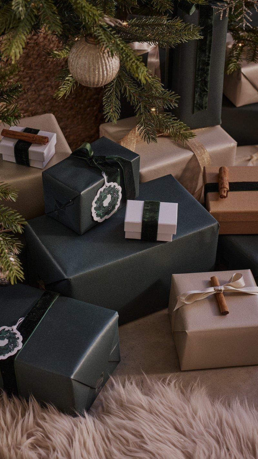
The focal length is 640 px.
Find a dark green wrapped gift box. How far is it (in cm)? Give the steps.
Pixel: (121, 256)
Edges: (29, 274), (216, 237)
Apparent size = sqrt((216 - 29)^2 + (274 - 237)^2) = 191 px
Real size: about 31.4 cm
Depth = focal length * real size / apparent size = 640 * 31.4 / 191 = 105.2 cm
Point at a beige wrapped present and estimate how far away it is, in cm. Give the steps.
Pixel: (175, 153)
Edges: (100, 136), (233, 162)
Apparent size = sqrt((233 - 100)^2 + (162 - 136)^2) = 136 px
Real size: about 25.5 cm
Depth = focal length * real size / apparent size = 640 * 25.5 / 136 = 120.0 cm
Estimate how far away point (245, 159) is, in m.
1.318
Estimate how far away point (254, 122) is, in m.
1.307
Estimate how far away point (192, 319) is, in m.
0.996
